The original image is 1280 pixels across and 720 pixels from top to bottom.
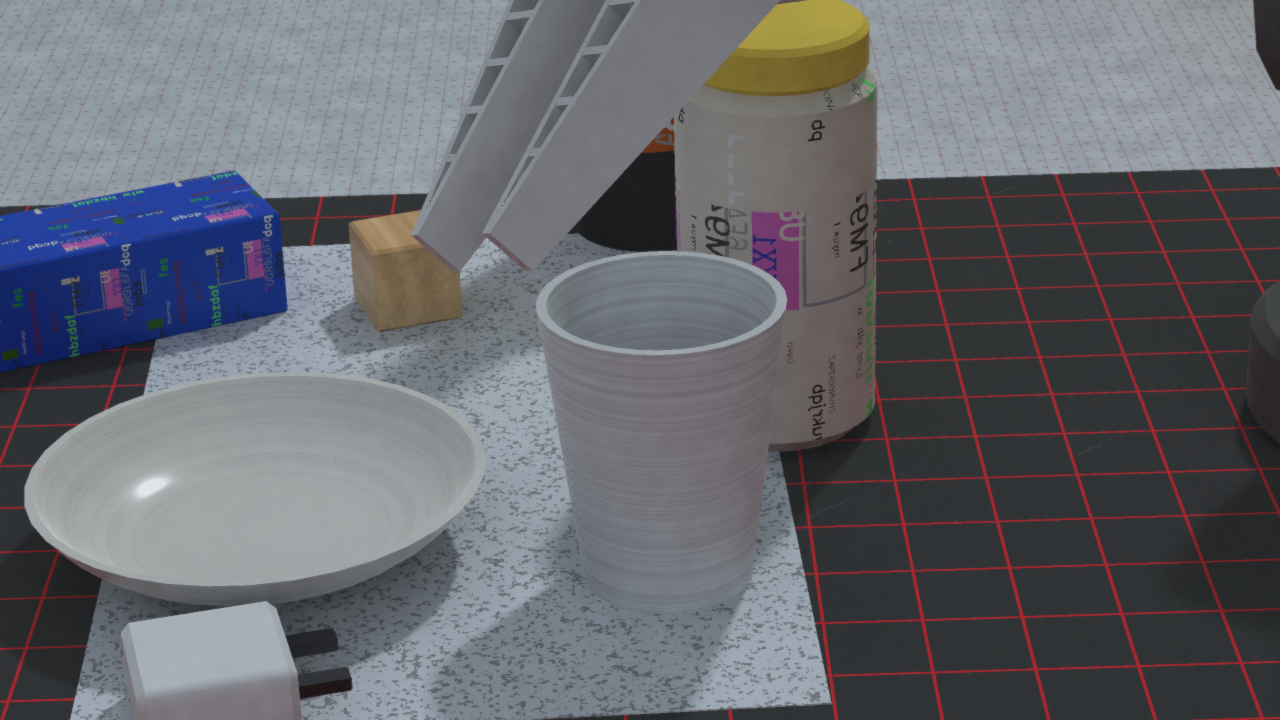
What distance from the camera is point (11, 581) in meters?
0.892

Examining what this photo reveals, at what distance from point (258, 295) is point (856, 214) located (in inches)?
9.61

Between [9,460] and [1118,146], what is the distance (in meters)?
2.764

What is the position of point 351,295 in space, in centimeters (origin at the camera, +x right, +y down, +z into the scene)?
(-10.5, -2.4, 107.5)

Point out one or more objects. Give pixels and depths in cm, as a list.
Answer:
- plug (224, 666): 79.9 cm
- bowl (255, 486): 93.3 cm

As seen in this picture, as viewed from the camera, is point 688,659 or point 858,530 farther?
point 858,530

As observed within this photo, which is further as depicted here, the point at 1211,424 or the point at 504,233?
the point at 1211,424

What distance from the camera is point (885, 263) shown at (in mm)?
1089

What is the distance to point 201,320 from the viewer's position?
104.9 centimetres

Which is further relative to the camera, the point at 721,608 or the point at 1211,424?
the point at 1211,424

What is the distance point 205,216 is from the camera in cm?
104.5

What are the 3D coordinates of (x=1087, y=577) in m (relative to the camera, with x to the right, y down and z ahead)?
(0.133, 0.065, 0.876)

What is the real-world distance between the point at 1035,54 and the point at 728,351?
314.9cm

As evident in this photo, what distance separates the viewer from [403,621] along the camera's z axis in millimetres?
863

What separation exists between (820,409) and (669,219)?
0.576ft

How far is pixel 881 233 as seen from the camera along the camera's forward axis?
111.5 cm

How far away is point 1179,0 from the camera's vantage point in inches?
160.82

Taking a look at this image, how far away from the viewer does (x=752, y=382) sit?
83.2 centimetres
